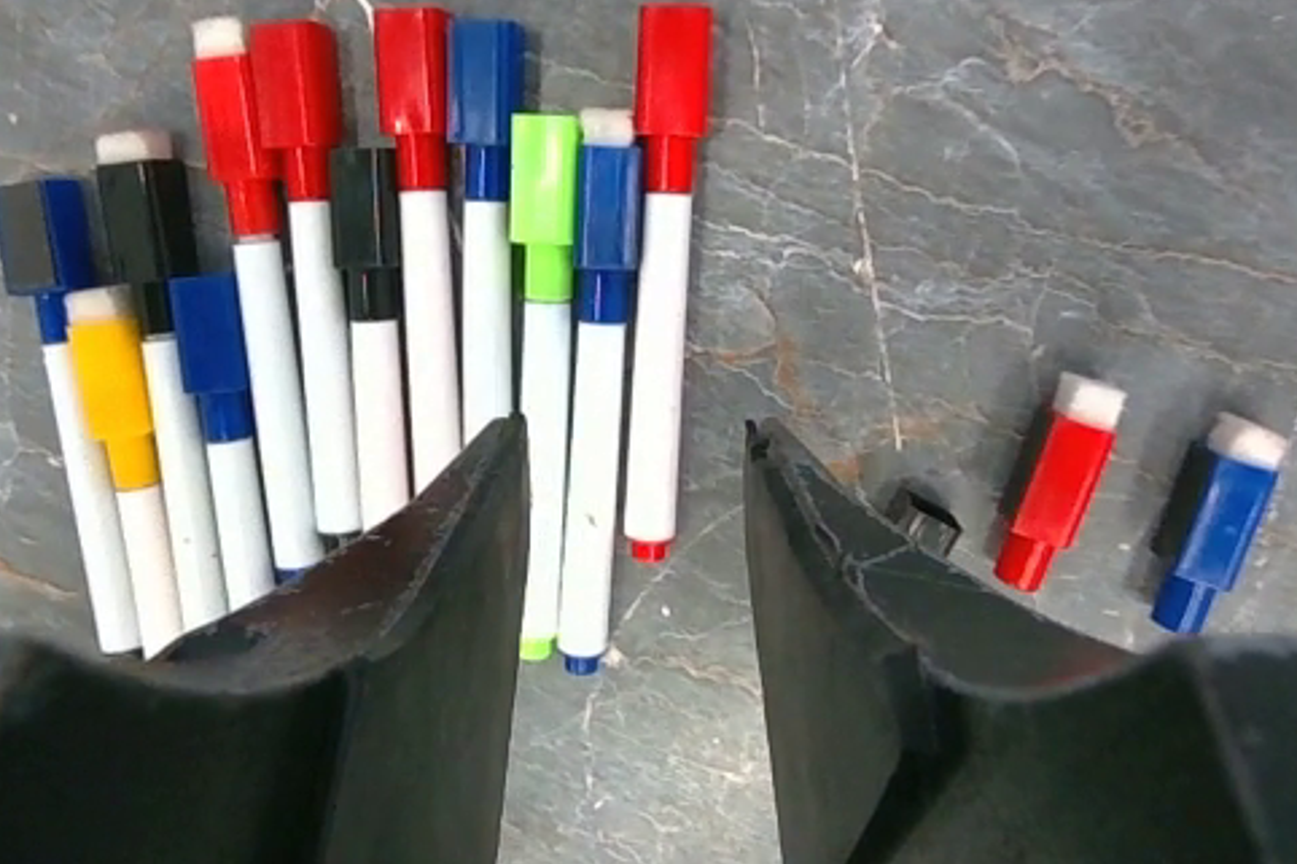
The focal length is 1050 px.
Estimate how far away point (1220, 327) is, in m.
0.194
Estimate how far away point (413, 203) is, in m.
0.199
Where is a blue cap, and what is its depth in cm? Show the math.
Pixel: (203, 302)
Edges: (200, 274), (226, 439)
Apparent span = √((226 - 200)² + (439 - 274)²) = 167 px
Physical span ≈ 3.3 cm
Distance from the camera = focal length × physical span / apparent span = 1050 × 3.3 / 167 = 20.7 cm
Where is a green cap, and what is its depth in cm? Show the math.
Pixel: (544, 141)
Edges: (539, 299), (547, 114)
Apparent span = √((547 - 539)² + (299 - 114)²) = 185 px
Physical span ≈ 3.4 cm
Distance from the camera = focal length × physical span / apparent span = 1050 × 3.4 / 185 = 19.3 cm
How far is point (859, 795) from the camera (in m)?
0.073
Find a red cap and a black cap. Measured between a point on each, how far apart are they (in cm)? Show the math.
Red cap: pixel (300, 90), depth ≈ 19.6 cm
Black cap: pixel (364, 170), depth ≈ 19.8 cm
Offset across the image ≈ 1.9 cm
Depth offset = 19.8 - 19.6 = 0.2 cm
Total distance = √(offset across the image² + depth offset²) = √(1.9² + 0.2²) = 1.9 cm
